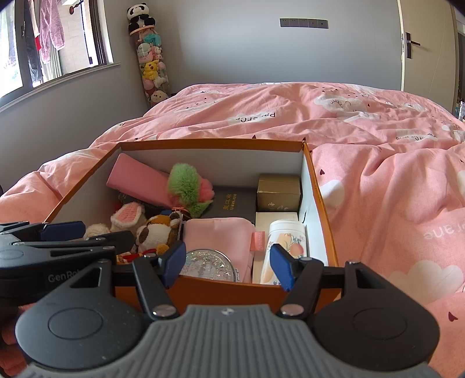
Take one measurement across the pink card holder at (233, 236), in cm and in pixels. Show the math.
Actual size ~ 8.7 cm
Edge pixels: (190, 219), (253, 256)
Apparent size = sqrt((253 - 190)**2 + (256 - 219)**2) = 73 px
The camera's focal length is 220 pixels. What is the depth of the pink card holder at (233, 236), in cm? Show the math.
Depth = focal length * actual size / apparent size = 220 * 8.7 / 73 = 26.2 cm
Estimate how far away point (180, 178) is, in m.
0.30
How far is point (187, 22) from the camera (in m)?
1.61
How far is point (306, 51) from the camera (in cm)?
156.5
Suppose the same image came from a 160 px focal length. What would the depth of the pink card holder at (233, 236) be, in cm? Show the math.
Depth = focal length * actual size / apparent size = 160 * 8.7 / 73 = 19.1 cm
